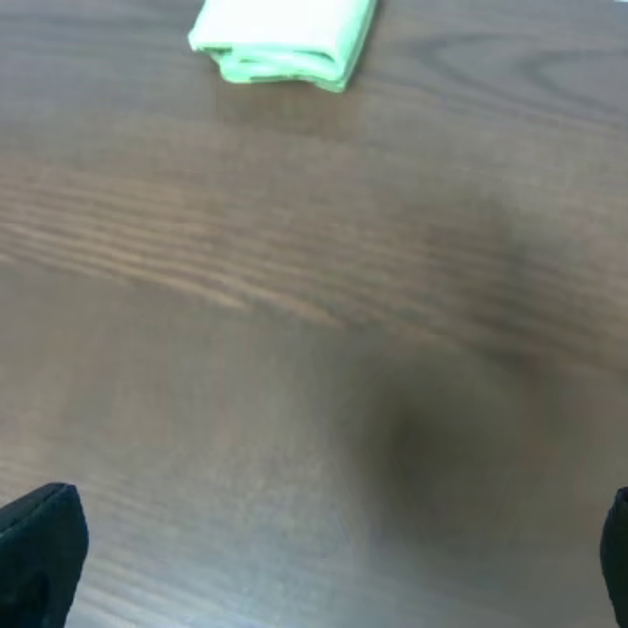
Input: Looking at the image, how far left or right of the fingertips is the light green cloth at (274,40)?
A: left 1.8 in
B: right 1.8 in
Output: A
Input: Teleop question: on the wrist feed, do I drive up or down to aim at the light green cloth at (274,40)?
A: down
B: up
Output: B
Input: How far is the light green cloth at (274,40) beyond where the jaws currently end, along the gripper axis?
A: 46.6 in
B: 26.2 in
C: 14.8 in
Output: C
